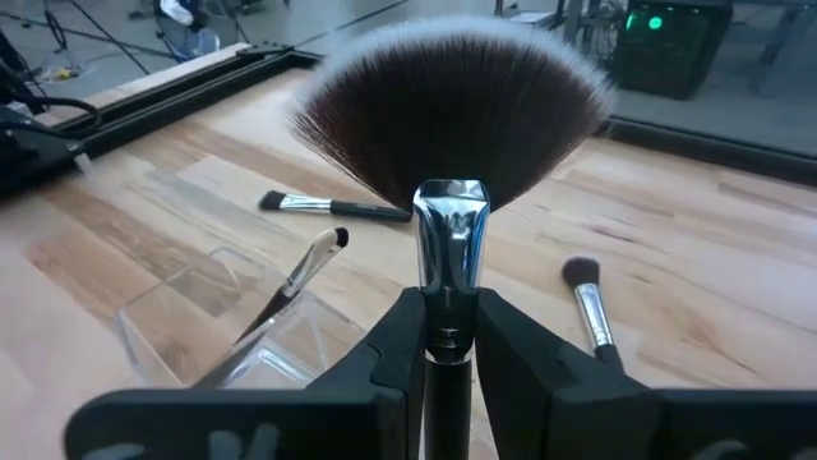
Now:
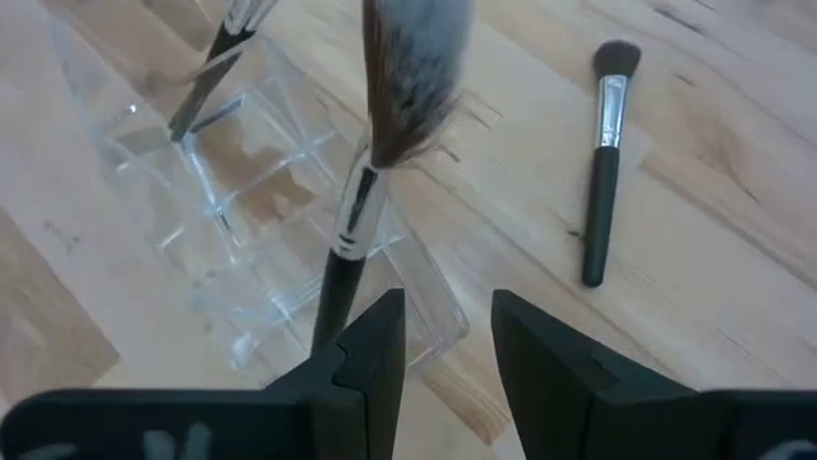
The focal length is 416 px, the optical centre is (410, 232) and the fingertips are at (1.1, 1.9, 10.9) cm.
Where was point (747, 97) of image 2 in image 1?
[695, 285]
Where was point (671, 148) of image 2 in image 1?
[656, 336]
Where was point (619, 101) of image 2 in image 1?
[598, 304]
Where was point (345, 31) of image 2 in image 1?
[347, 281]
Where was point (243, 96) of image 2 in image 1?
[260, 352]
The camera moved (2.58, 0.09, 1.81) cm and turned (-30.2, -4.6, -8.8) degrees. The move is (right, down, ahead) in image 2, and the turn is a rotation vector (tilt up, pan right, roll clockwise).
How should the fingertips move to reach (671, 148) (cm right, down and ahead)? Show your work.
Same point in image 1: (656, 336)
Lens distortion: small
Without the rotation = (656, 336) rotated by (30.2, 4.6, 8.8) degrees = (697, 153)
Parallax in x = 697 - 671 = 26 px
Pixels from centre = 697 - 410 = 287 px
Depth = (focal length * move right - pixels from centre * move ahead) / parallax = (416 * 2.58 - 287 * 1.81) / 26 = (1073.28 - 519.47) / 26 = 553.81 / 26 = 21.3 cm
Right of the camera: about 13.6 cm
Down from the camera: about -4.3 cm
Offset = (right, down, depth) - fingertips = (13.6, -4.3, 21.3) - (1.1, 1.9, 10.9) = (12.5, -6.2, 10.4) cm
Between the fingers? no
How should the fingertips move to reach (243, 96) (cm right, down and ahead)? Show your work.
Same point in image 1: (260, 352)
Lens distortion: small
Without the rotation = (260, 352) rotated by (30.2, 4.6, 8.8) degrees = (298, 106)
Parallax in x = 298 - 243 = 55 px
Pixels from centre = 298 - 410 = -112 px
Depth = (focal length * move right - pixels from centre * move ahead) / parallax = (416 * 2.58 - (-112) * 1.81) / 55 = (1073.28 - (-202.72)) / 55 = 1276 / 55 = 23.2 cm
Right of the camera = (x - centre x) * depth / focal length = (243 - 410) * 23.2 / 416 = -9.3 cm
Down from the camera = (y - centre y) * depth / focal length = (96 - 232) * 23.2 / 416 = -7.6 cm
Offset = (right, down, depth) - fingertips = (-9.3, -7.6, 23.2) - (1.1, 1.9, 10.9) = (-10.4, -9.5, 12.3) cm
Between the fingers? no
